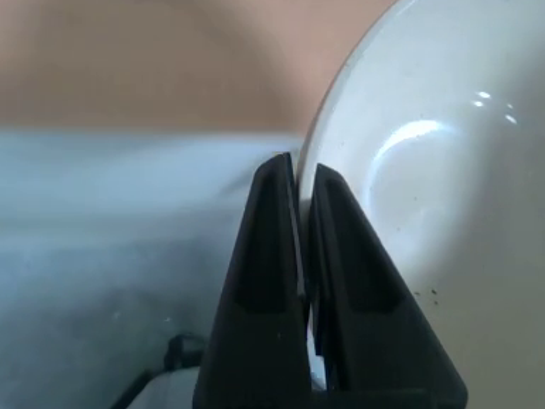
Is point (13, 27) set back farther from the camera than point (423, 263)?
no
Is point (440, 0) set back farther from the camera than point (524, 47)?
no
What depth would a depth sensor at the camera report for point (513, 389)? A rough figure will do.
About 175 mm from the camera.
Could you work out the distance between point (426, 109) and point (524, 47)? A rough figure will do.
42 mm
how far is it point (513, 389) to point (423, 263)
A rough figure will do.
Estimated: 57 mm.
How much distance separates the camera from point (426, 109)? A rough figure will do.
188 mm or so.
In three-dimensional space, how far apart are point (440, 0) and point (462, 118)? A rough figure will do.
About 62 mm, straight-line.
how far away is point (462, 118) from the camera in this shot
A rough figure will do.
About 195 mm.
